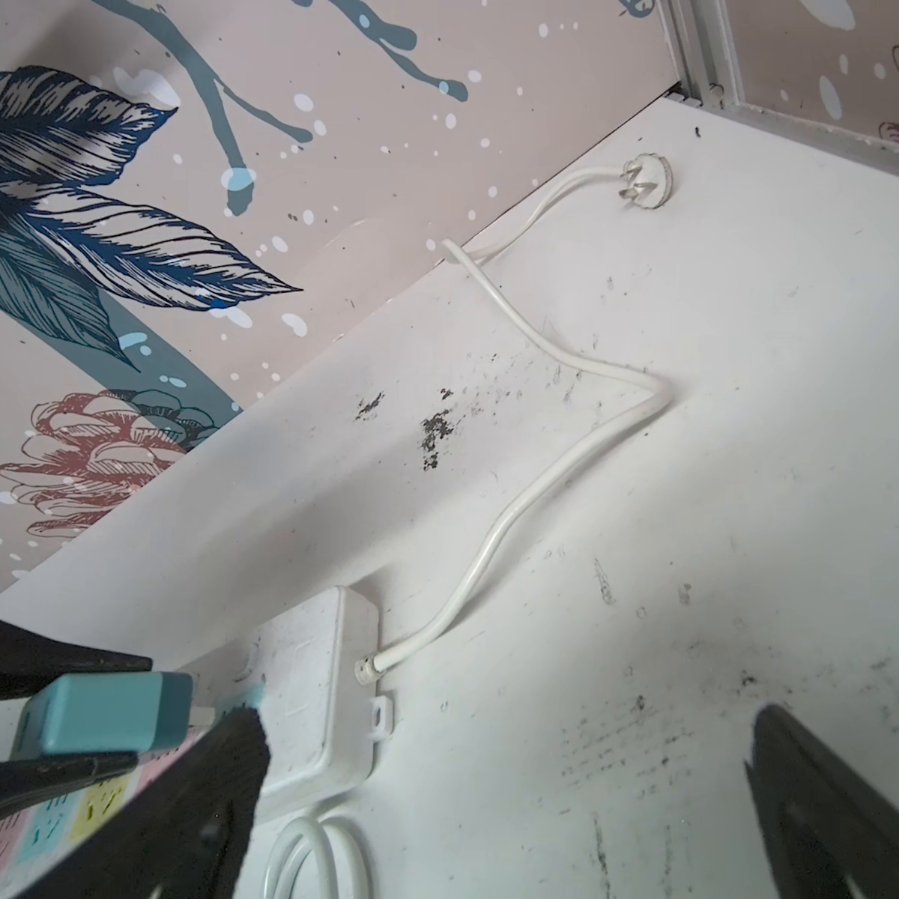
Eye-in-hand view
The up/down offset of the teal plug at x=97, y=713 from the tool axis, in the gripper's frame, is 7.4cm down.
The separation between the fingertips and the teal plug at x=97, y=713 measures 17.2cm.
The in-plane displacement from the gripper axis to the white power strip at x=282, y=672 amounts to 10.2cm to the left and 10.7cm down.
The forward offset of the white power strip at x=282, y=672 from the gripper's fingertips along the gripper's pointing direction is 10.3cm.
